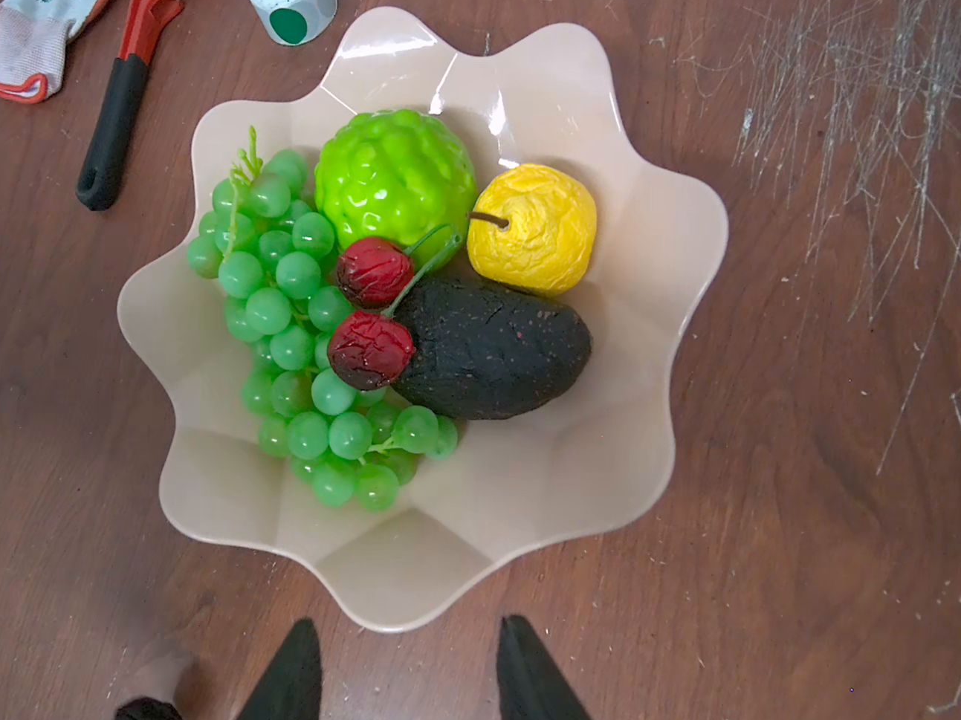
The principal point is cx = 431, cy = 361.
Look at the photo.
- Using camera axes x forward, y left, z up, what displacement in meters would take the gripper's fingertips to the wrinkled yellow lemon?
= [0.101, -0.049, 0.089]
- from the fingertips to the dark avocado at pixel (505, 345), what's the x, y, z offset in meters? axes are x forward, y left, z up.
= [0.098, -0.037, 0.056]
